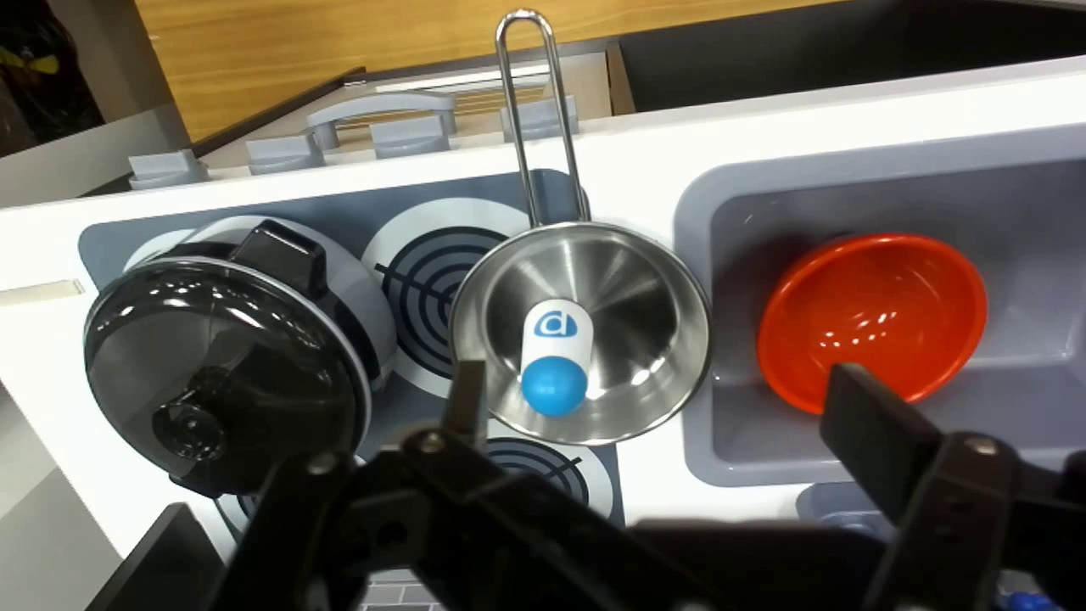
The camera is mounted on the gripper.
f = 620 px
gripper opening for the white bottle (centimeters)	3
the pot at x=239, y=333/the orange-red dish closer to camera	pot
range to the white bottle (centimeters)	26
